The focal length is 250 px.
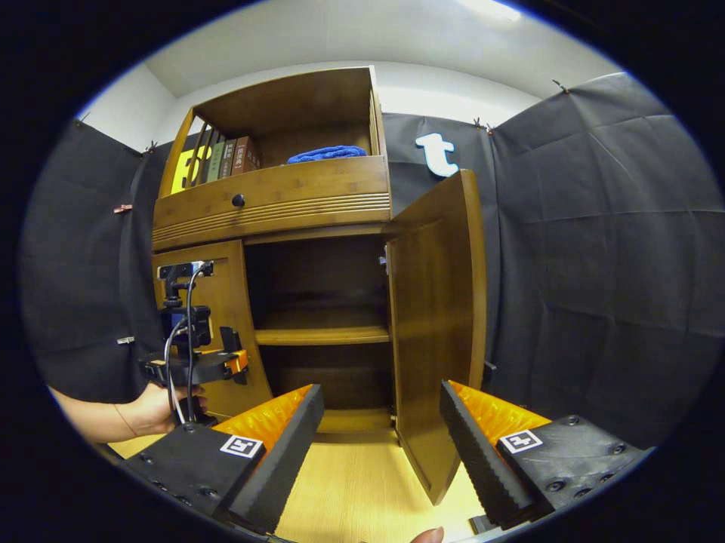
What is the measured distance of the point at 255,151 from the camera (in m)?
0.756

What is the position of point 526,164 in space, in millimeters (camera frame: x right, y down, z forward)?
(757, -580, 839)

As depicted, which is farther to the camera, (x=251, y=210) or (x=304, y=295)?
(x=304, y=295)

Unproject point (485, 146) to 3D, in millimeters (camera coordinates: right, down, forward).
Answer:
(692, -824, 1087)

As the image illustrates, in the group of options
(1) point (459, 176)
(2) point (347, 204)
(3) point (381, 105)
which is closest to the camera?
(1) point (459, 176)

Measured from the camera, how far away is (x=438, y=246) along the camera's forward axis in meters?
0.193

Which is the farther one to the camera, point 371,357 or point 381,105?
point 381,105

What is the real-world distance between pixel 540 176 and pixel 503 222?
0.350 meters

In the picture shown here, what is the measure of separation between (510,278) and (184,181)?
159.9 centimetres

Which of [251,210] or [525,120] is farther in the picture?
[525,120]

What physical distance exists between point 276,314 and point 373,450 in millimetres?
504

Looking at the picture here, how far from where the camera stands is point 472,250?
140mm

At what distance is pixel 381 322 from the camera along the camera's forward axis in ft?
1.726

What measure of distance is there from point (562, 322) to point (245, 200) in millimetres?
1116

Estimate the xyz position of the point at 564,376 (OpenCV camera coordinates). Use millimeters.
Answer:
(802, 477, 626)

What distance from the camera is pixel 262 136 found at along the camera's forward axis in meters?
0.788

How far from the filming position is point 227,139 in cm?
74.0

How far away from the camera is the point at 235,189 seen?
1.369 ft

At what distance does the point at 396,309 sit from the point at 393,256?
0.317ft

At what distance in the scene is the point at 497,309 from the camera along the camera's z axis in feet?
3.580

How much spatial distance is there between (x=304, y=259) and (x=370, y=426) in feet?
1.949

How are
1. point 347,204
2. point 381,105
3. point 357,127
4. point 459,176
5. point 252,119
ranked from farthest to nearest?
point 381,105 > point 357,127 > point 252,119 > point 347,204 > point 459,176

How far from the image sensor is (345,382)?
717mm
